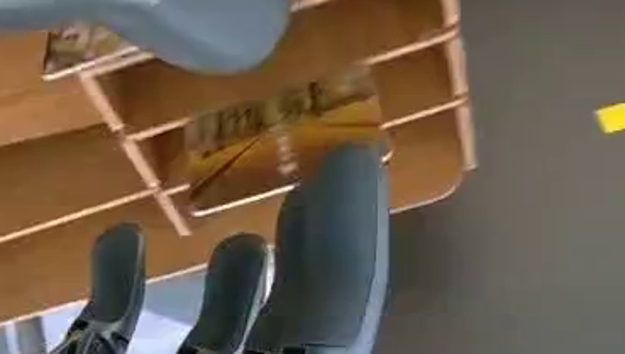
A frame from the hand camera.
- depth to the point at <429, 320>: 27.2cm.
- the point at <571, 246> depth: 27.8cm.
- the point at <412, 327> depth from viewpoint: 27.2cm.
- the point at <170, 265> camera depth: 25.0cm.
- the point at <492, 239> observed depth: 28.6cm.
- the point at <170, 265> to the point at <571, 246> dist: 14.9cm.
